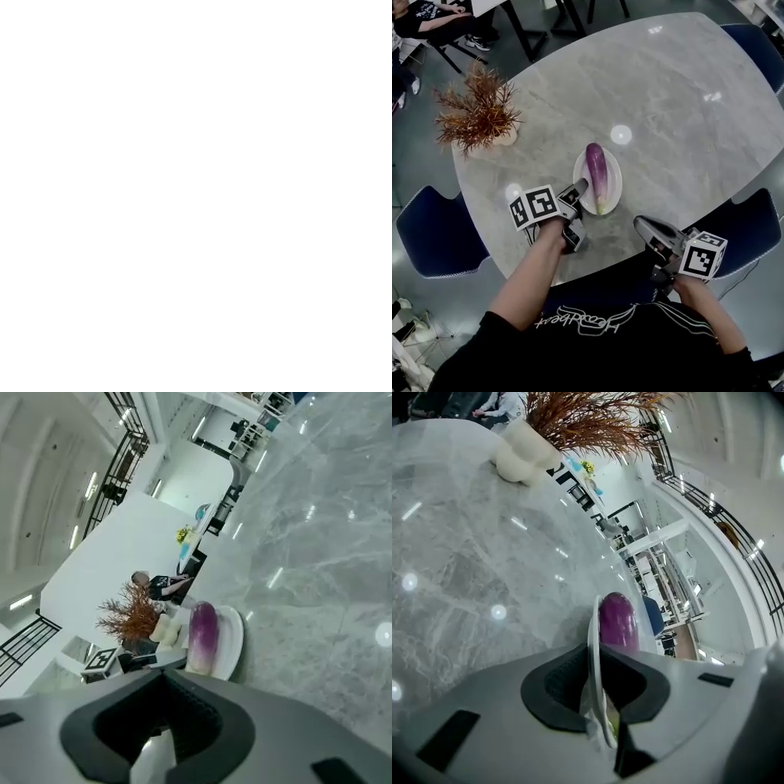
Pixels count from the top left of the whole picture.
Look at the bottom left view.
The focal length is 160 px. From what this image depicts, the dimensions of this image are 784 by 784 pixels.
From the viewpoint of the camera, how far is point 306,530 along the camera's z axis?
204 millimetres

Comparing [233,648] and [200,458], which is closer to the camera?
[233,648]

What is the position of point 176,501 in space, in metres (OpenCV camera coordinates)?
(-0.652, -3.212, 5.508)

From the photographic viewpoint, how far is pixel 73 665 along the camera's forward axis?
3.032m

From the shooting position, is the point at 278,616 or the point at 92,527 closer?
the point at 278,616

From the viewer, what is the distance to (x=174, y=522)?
3072 millimetres

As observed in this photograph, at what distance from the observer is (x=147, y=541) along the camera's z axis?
3145 millimetres

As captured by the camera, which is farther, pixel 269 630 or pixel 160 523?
pixel 160 523

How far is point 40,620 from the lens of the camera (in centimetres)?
345.4

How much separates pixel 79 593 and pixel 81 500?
585.3 cm

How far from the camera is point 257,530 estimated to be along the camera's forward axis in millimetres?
350

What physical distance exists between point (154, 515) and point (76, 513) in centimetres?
643.1

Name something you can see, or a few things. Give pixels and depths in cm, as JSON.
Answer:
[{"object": "eggplant", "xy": [203, 627], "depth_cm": 27.0}]

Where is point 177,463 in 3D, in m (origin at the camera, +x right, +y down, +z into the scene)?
(-0.521, -4.596, 5.060)

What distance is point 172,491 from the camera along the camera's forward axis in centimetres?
537.8

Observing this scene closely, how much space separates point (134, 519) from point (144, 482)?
6.926 ft

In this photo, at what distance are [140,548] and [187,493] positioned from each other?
3.606 metres

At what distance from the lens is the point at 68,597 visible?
132.62 inches
